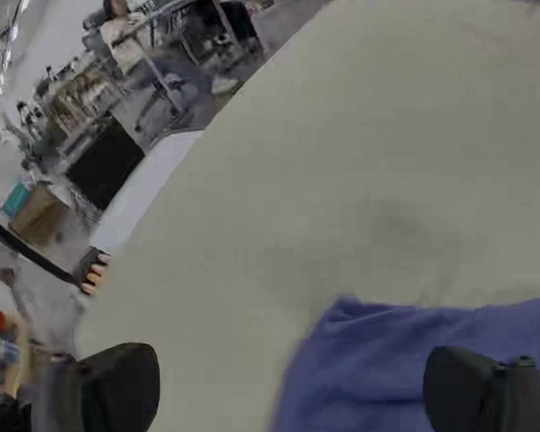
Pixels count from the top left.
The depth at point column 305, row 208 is 0.342 m.
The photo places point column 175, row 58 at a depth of 1.665 m.
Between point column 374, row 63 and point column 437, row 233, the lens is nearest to point column 437, row 233.
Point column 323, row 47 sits 0.633 m from the camera.
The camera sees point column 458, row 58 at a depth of 0.412 m.
